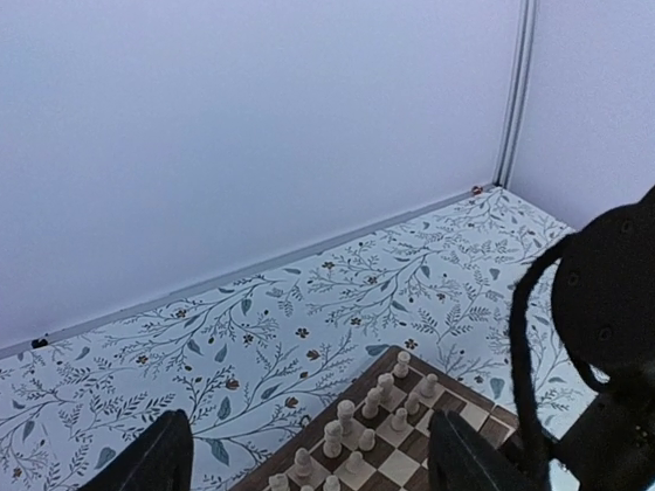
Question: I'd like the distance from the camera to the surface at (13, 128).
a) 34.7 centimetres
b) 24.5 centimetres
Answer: a

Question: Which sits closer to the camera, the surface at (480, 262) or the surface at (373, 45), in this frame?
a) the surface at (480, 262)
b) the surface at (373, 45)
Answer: b

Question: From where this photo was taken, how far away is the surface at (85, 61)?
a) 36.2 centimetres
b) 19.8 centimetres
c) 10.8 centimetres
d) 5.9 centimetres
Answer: a

